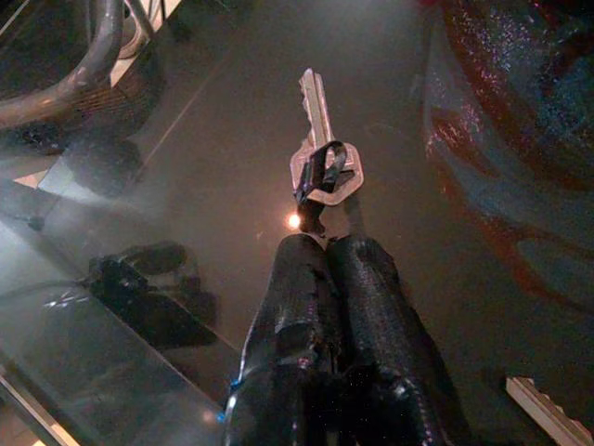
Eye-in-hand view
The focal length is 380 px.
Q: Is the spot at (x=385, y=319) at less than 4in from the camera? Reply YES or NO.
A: YES
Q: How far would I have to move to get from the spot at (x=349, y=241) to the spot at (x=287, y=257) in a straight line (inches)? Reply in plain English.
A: The distance of the spot at (x=349, y=241) from the spot at (x=287, y=257) is about 0.6in.
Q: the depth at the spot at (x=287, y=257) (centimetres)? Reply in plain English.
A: The spot at (x=287, y=257) sits 7.9cm from the camera.
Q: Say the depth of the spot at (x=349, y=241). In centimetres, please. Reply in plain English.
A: Along the camera's viewing axis, the spot at (x=349, y=241) is 8.6cm out.
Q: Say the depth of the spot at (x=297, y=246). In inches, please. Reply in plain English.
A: The camera is separated from the spot at (x=297, y=246) by 3.2in.
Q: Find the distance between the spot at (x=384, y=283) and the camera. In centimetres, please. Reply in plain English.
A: In this image, the depth of the spot at (x=384, y=283) is roughly 7.4cm.
